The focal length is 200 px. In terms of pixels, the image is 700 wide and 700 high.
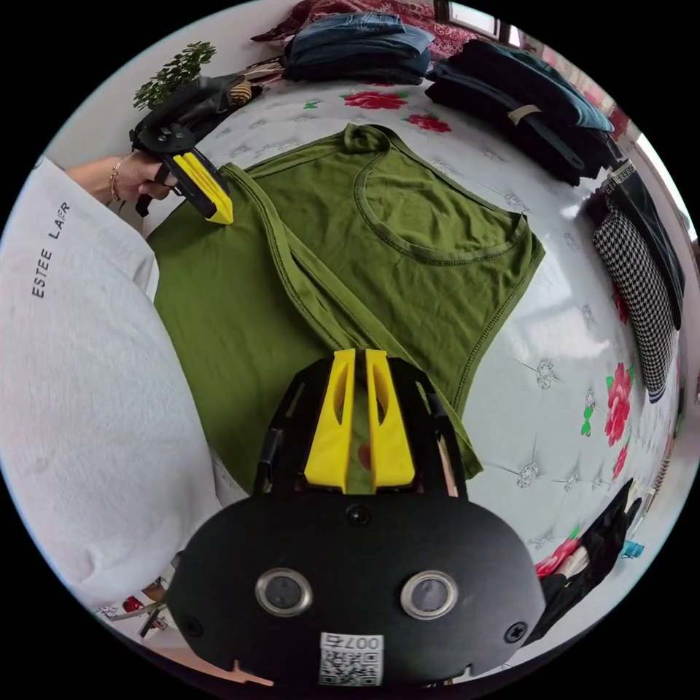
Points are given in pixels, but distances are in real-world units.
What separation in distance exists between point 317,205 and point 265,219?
0.065m

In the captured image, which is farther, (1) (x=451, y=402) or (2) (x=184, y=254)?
(2) (x=184, y=254)

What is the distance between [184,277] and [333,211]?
8.27 inches

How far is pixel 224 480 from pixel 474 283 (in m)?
0.348

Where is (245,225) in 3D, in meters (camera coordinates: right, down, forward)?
(-0.132, -0.164, 0.203)

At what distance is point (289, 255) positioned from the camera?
192mm

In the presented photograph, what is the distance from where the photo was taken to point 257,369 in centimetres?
19.1

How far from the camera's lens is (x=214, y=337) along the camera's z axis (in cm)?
19.8

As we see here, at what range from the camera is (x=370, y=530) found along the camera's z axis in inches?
1.61

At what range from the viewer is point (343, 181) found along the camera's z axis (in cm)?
19.8

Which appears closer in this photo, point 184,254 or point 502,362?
point 502,362

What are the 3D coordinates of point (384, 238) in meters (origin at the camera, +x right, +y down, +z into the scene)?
(0.033, -0.122, 0.187)

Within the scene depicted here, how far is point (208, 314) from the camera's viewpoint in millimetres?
201

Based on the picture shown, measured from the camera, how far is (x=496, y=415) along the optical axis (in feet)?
0.561

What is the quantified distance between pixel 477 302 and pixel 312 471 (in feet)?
0.658

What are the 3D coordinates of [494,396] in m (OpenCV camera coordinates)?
(0.141, 0.037, 0.172)

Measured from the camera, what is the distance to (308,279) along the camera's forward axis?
0.193 m

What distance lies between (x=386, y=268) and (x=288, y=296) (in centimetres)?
9.8

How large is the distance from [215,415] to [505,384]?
0.307 metres

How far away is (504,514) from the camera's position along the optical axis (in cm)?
16.3
